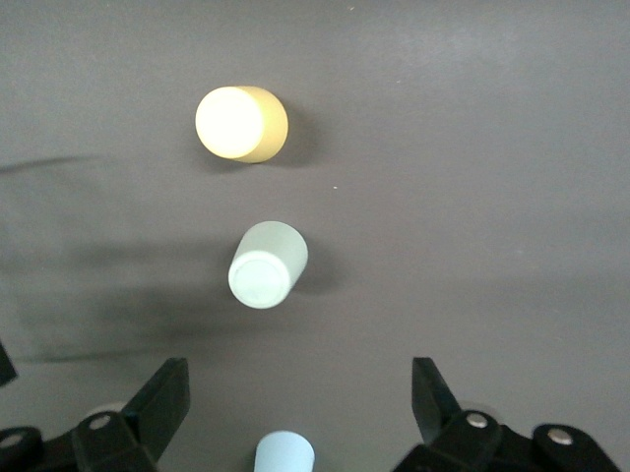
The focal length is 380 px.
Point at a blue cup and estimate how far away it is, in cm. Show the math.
Position in the image: (285, 454)
Edges: (256, 451), (313, 451)
Apparent span = 313 − 256 = 57 px
Physical span ≈ 7.2 cm
Distance from the camera = focal length × physical span / apparent span = 380 × 7.2 / 57 = 48.0 cm
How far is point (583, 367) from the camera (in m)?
0.456
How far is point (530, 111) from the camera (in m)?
0.381
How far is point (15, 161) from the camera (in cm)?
40.3
